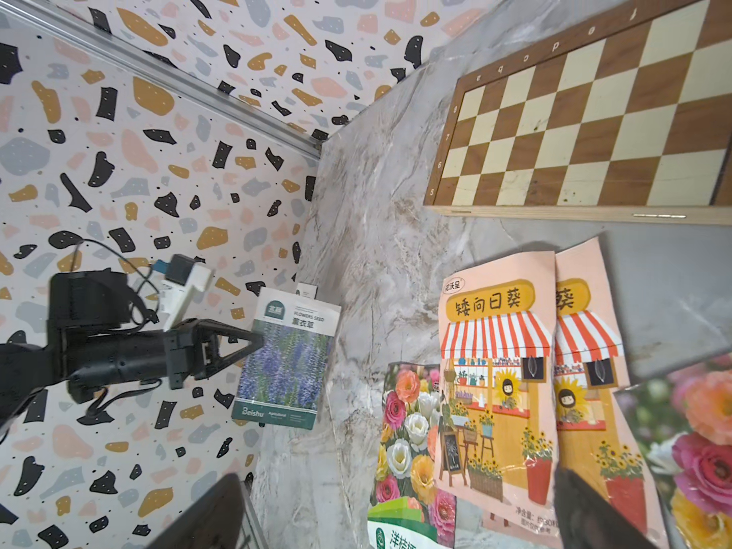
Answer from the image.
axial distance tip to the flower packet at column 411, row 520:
5 in.
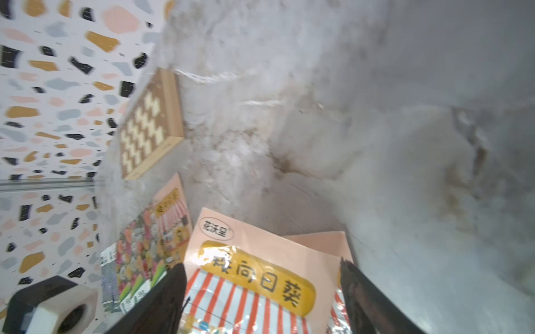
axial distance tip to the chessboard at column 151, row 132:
10 in.
